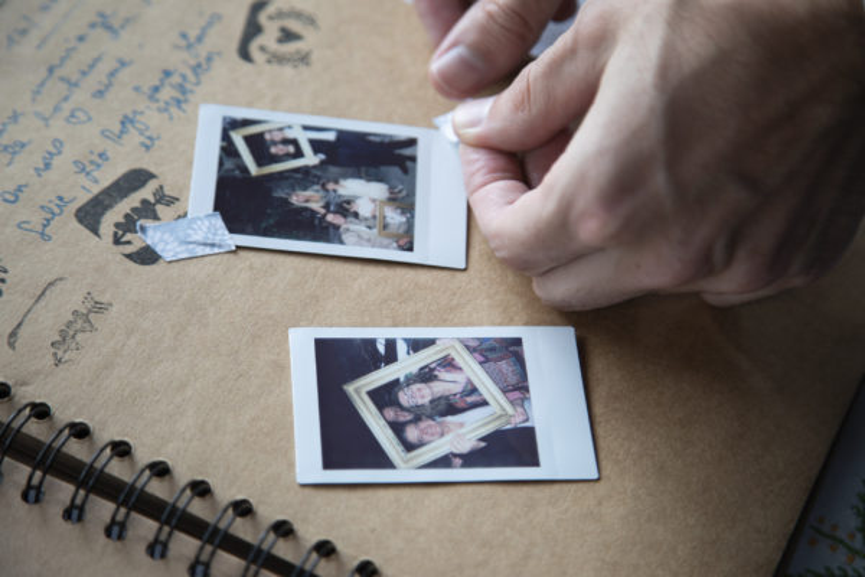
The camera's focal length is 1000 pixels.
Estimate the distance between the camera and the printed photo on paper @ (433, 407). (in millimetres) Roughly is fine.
Around 289 millimetres.

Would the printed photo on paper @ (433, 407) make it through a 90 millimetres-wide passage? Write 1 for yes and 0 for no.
1

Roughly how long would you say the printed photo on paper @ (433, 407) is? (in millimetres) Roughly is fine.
Around 84 millimetres.

